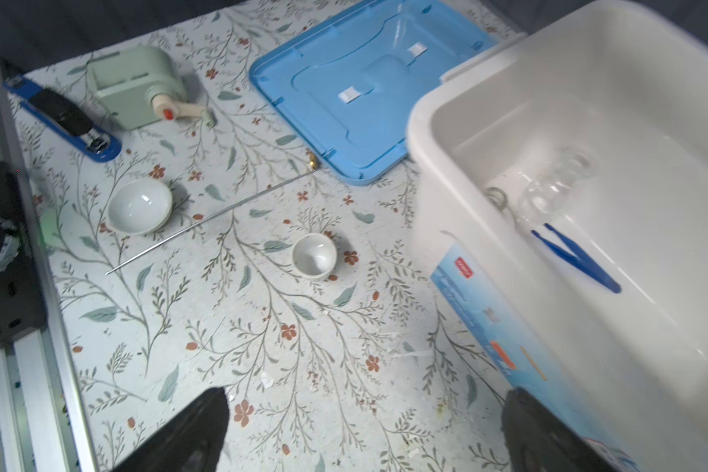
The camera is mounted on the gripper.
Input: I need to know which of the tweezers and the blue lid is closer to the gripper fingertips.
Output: the tweezers
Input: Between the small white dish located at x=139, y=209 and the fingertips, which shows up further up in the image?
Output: the small white dish located at x=139, y=209
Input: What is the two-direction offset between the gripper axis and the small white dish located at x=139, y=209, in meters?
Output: left by 0.245 m / down by 0.028 m
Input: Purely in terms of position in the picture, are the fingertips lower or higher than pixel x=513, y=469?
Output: higher
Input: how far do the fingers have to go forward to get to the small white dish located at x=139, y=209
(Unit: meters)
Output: approximately 0.238 m
